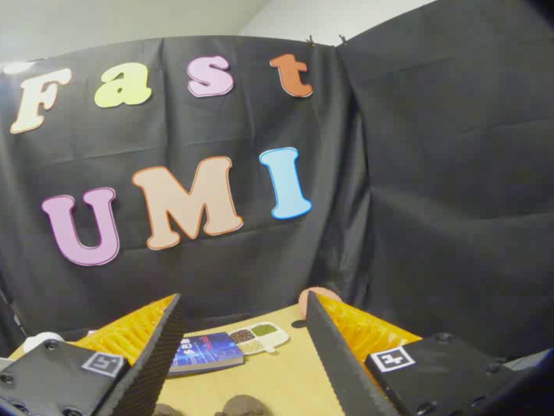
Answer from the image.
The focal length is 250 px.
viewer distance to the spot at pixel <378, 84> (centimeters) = 93.0
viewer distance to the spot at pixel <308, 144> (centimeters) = 103.6
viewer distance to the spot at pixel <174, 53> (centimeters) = 81.5
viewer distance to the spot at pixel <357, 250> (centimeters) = 102.4
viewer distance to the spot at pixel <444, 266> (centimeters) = 76.5
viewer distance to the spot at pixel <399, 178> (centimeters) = 92.9
